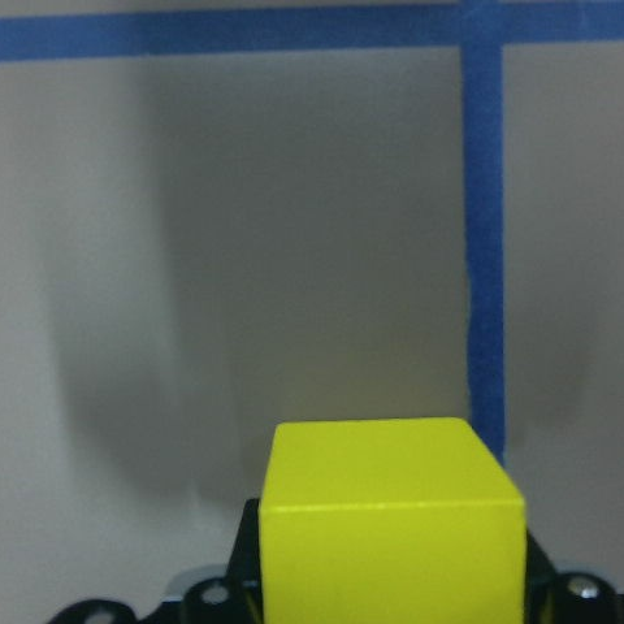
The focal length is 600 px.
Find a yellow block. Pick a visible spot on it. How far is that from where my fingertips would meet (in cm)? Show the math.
Where the fingertips would meet: pixel (376, 530), depth ≈ 16.0 cm
Yellow block: pixel (394, 519), depth ≈ 11.1 cm
Ahead = object depth - fingertip depth = 11.1 - 16.0 = -4.9 cm
Right of the fingertips ≈ -0.1 cm
Down from the fingertips ≈ -2.0 cm
Straight-line distance = √(ahead² + right² + down²) = √((-4.9)² + (-0.1)² + (-2.0)²) = 5.3 cm
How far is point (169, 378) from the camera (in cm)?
15.7
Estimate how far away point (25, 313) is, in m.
0.153
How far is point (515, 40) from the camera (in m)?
0.150
